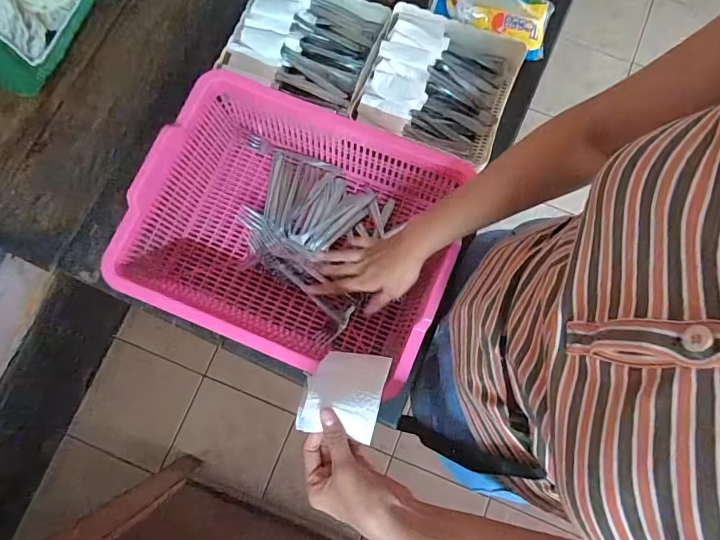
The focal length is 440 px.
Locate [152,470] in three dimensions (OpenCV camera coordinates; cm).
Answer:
(-61.2, 59.0, 128.9)

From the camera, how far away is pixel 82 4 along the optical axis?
2.244 ft

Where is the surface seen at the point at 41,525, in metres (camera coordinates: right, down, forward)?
(-0.819, 0.656, 1.125)

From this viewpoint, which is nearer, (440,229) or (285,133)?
(440,229)

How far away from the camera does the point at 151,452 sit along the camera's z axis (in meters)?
1.302

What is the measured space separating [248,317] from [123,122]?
37.4cm

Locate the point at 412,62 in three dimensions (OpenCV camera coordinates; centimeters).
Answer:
(7.4, -29.5, 62.2)

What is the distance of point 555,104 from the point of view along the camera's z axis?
139.2 centimetres

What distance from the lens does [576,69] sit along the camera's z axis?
1409 mm

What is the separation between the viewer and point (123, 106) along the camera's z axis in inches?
27.26

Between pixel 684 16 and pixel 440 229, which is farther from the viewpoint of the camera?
pixel 684 16

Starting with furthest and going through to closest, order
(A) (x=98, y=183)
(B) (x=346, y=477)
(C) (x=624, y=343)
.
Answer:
1. (A) (x=98, y=183)
2. (B) (x=346, y=477)
3. (C) (x=624, y=343)

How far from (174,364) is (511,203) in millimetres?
1181

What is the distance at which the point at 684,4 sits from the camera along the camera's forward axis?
1.456 m

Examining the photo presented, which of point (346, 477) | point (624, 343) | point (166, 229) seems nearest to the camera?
point (624, 343)

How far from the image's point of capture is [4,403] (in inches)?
50.82

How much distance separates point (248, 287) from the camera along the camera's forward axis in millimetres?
638

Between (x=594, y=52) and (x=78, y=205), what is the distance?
1553 millimetres

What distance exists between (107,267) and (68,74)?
0.399 metres

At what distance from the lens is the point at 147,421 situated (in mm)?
1308

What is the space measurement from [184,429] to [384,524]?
1015 mm

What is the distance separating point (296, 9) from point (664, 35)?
1408mm

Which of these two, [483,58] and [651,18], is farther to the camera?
[651,18]
